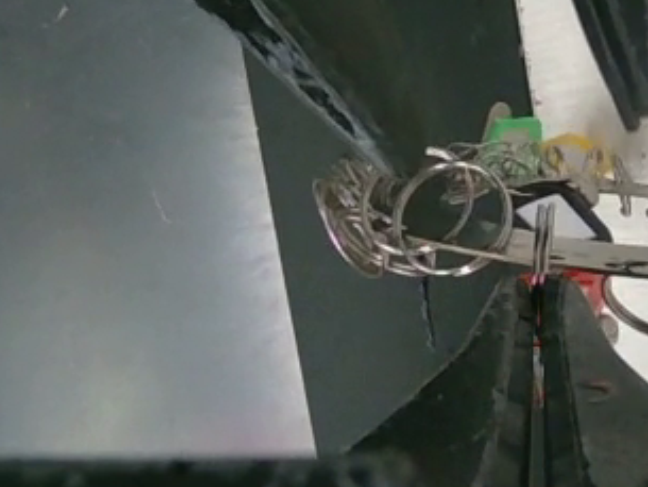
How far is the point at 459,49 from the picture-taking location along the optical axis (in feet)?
1.202

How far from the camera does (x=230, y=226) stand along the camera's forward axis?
0.438m

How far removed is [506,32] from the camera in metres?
0.354

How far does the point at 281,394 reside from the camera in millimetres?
443

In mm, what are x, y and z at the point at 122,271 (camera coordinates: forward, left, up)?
(474, 92, -12)

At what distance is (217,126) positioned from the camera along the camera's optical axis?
0.431 m

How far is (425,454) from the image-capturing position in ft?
0.264

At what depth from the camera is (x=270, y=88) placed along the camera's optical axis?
1.357 ft

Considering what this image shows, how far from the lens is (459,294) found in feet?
1.263

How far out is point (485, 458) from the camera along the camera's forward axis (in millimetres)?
78

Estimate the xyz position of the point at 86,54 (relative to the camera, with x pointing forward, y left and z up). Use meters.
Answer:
(0.461, 0.107, 0.089)

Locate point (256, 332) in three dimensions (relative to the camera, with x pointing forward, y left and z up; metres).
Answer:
(0.443, 0.028, -0.040)
